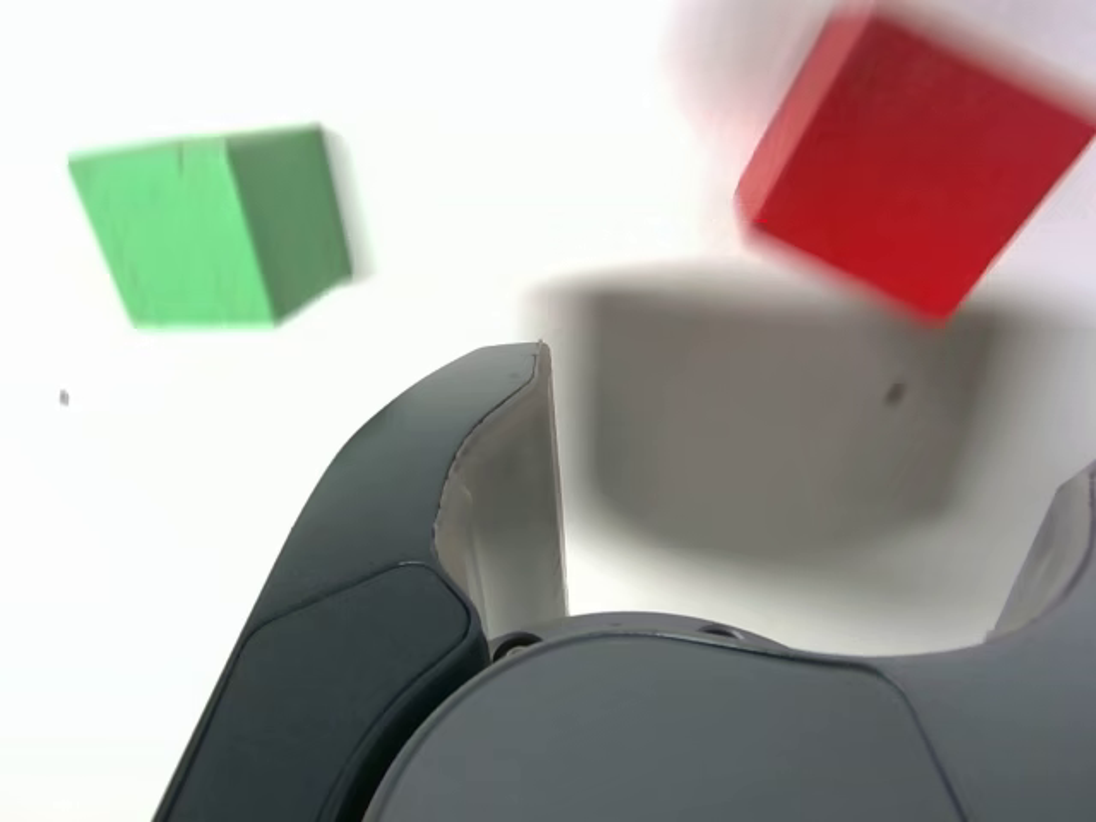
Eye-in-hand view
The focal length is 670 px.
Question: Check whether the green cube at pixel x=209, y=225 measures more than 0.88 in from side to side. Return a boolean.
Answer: True

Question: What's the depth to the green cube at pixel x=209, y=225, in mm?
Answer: 142

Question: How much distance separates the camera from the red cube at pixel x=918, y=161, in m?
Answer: 0.107

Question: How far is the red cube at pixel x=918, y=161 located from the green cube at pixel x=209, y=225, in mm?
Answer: 136

